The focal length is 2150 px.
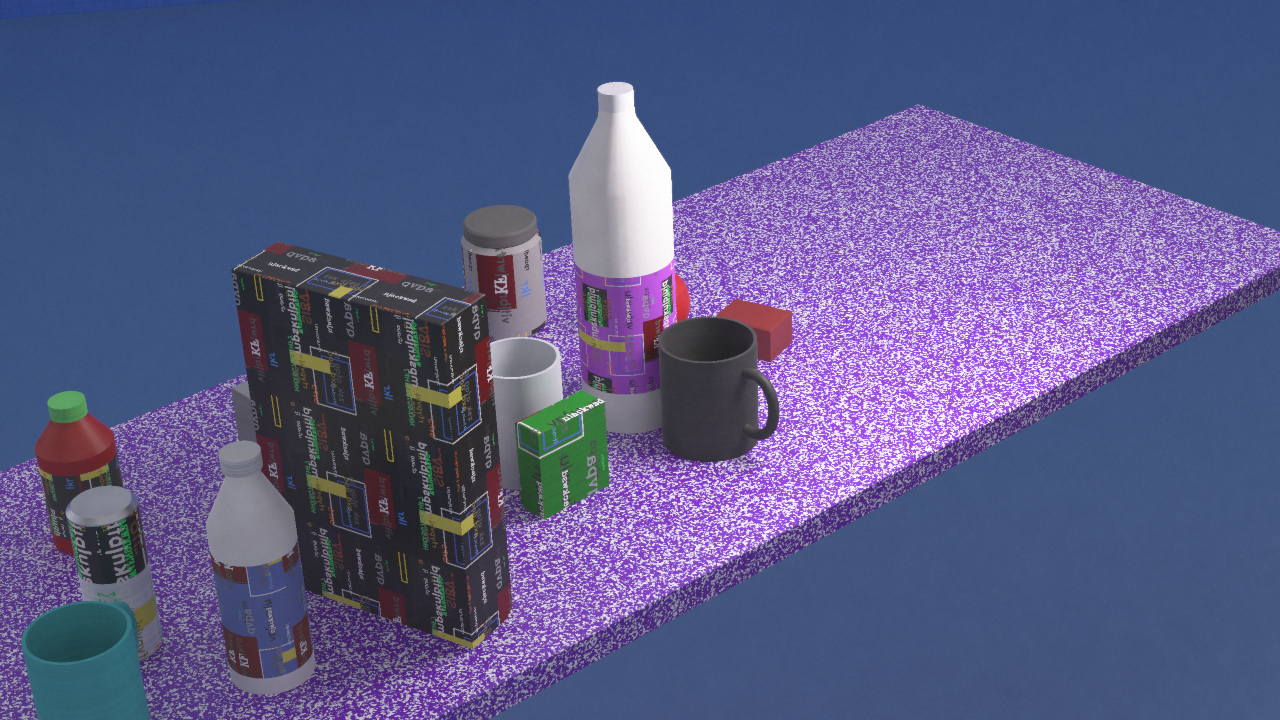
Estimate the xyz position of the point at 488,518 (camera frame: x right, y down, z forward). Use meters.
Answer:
(-0.114, 0.119, 1.622)

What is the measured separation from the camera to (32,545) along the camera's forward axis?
5.907 feet

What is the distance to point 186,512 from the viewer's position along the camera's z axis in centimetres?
183.5

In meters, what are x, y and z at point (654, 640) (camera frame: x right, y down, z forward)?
(0.019, 0.368, 2.821)

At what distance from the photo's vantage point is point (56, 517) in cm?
177.2

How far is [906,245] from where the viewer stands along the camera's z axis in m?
2.230

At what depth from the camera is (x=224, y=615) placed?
5.206 feet

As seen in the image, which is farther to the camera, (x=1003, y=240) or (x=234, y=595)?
(x=1003, y=240)

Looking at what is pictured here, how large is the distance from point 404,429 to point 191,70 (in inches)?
131.51

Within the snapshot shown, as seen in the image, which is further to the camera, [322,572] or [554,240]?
[554,240]

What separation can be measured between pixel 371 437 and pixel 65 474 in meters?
0.304

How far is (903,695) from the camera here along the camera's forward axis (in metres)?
2.698

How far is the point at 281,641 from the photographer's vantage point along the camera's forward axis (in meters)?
1.589

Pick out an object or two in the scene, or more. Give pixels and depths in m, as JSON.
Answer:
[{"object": "bottle", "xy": [258, 577], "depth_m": 1.558}, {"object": "jar", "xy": [506, 268], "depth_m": 2.036}]

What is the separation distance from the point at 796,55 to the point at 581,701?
227.4 centimetres

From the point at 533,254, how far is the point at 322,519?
458 millimetres

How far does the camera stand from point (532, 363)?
1.863 metres

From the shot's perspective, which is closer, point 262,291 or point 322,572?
point 262,291
